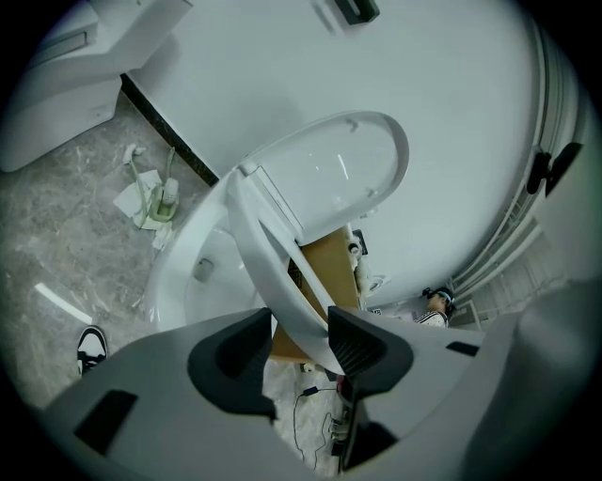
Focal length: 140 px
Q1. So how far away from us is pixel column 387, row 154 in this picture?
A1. 0.416 m

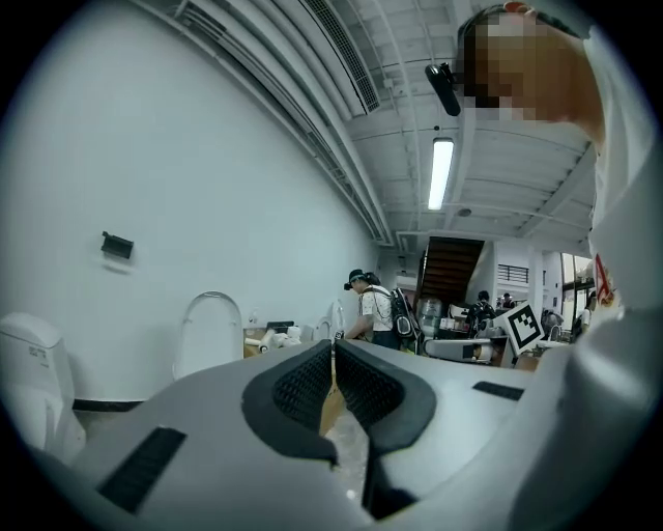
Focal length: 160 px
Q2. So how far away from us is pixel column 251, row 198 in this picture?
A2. 1.081 m

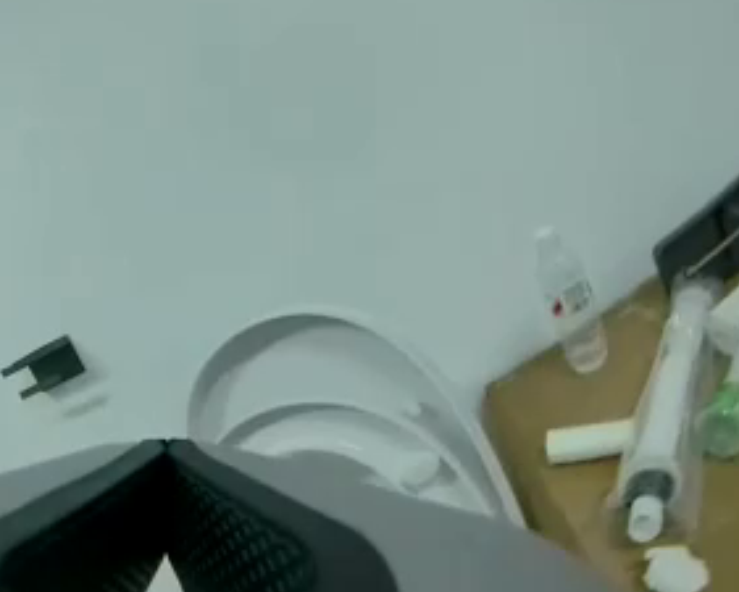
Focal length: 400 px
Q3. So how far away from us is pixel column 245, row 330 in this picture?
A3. 0.465 m

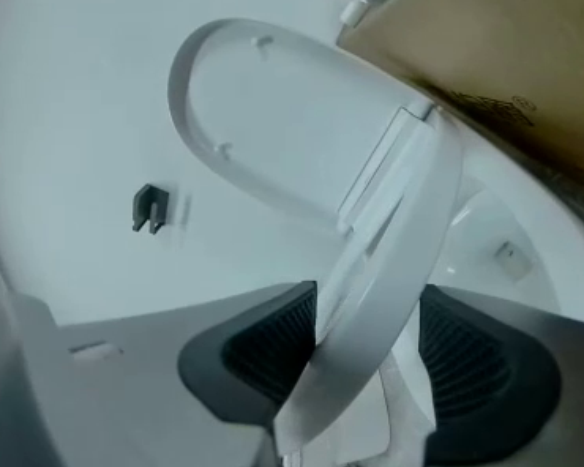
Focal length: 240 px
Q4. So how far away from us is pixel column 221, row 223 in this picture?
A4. 1.008 m

